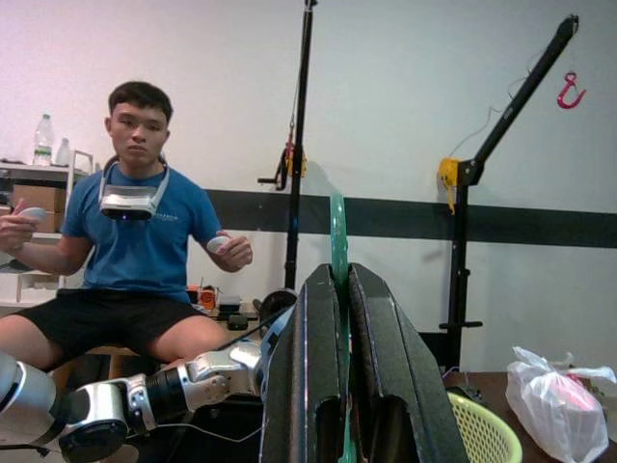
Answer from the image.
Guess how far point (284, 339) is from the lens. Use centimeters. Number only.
7.4
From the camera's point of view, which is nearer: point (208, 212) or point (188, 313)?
point (188, 313)
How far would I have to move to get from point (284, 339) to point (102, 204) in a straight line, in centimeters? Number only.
119.7
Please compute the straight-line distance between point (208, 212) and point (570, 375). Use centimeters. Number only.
108.8
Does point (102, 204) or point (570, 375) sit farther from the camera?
point (102, 204)
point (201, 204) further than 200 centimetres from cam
no
